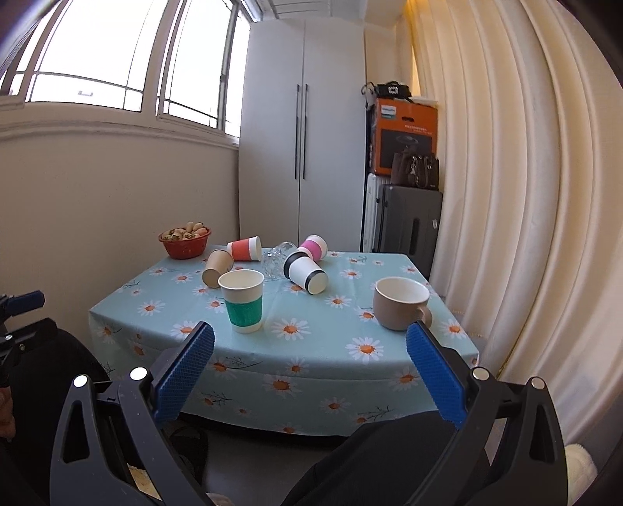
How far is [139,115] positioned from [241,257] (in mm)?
783

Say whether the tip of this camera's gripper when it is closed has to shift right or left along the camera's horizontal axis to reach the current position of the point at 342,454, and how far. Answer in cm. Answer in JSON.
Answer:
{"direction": "right", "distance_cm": 2.9}

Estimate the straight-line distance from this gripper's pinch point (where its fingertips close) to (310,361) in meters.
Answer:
0.230

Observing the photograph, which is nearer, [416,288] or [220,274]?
[416,288]

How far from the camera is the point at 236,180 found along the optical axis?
6.125ft

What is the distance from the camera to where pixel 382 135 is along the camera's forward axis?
136.9 cm

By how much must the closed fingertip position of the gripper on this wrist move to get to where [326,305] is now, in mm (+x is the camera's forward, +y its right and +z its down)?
(347, 34, 58)

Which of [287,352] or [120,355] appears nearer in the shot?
[287,352]

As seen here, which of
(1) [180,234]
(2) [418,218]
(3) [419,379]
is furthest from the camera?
(2) [418,218]

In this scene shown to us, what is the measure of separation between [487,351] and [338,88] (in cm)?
194.7

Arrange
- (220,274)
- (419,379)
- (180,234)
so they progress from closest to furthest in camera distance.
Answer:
(419,379), (220,274), (180,234)

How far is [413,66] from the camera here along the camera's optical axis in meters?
1.397

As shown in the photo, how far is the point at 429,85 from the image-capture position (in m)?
1.270

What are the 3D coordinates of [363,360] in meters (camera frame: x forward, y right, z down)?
(0.323, 0.082, 0.150)

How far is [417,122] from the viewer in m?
1.290

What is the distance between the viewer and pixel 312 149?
1708 millimetres

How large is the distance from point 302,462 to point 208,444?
269mm

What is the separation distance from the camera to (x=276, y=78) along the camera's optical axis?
1515 mm

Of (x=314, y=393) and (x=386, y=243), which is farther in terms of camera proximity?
(x=386, y=243)

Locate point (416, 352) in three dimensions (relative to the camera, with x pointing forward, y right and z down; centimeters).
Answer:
(9.7, 5.0, 4.4)

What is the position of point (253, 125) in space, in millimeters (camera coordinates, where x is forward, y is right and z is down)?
(1673, -439, -1065)

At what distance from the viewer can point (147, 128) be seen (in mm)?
746

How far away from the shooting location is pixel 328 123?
1.625 metres

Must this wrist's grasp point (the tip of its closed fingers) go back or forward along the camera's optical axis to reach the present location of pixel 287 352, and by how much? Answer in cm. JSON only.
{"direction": "forward", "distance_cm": 21.1}

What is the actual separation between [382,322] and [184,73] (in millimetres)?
1561

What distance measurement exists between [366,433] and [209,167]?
1.607m

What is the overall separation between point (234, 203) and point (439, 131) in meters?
1.667
